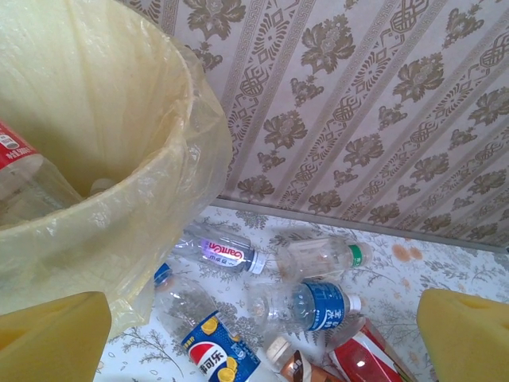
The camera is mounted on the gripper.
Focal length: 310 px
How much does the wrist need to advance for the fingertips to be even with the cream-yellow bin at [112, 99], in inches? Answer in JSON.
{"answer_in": 9.8}
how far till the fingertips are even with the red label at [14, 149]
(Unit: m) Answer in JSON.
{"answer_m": 0.152}
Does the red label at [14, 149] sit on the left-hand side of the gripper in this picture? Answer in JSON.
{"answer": true}
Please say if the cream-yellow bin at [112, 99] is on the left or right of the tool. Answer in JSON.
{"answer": "left"}
